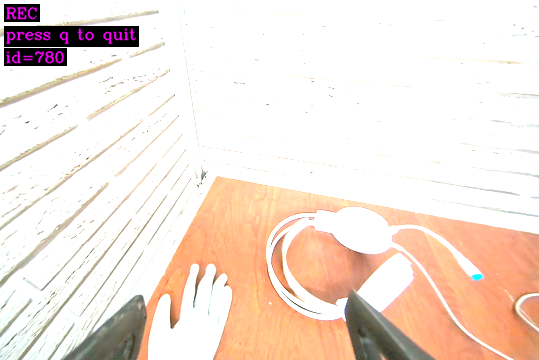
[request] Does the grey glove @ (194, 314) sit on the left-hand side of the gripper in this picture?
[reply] yes
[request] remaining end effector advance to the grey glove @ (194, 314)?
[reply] Approximately 13.3 cm.
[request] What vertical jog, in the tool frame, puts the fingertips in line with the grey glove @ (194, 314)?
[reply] About 21.5 cm down.
